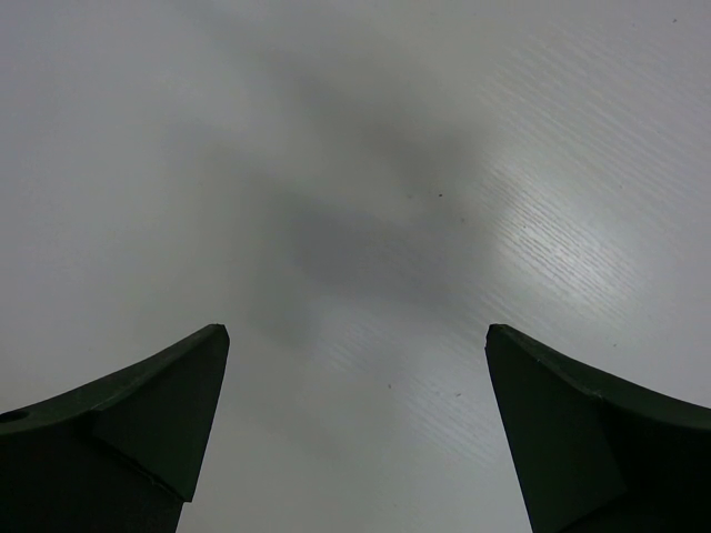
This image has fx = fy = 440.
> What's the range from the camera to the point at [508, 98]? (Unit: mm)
Around 217 mm
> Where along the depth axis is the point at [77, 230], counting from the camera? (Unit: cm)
Around 27.8 cm
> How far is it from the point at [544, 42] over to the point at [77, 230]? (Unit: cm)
Around 29.2 cm
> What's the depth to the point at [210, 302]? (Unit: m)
Around 0.272 m
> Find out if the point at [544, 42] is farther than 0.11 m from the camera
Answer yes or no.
Yes
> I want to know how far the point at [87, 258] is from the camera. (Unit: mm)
Around 281 mm
